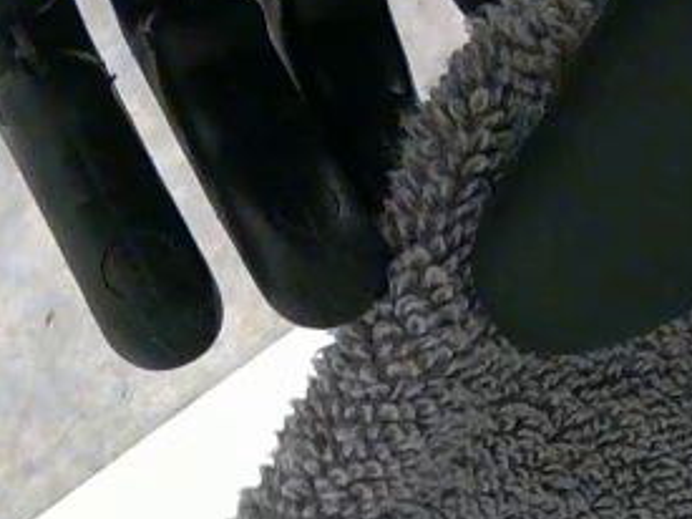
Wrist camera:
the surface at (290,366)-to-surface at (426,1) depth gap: 100 mm
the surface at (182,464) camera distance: 565 mm
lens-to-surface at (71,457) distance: 647 mm
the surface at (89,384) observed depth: 651 mm
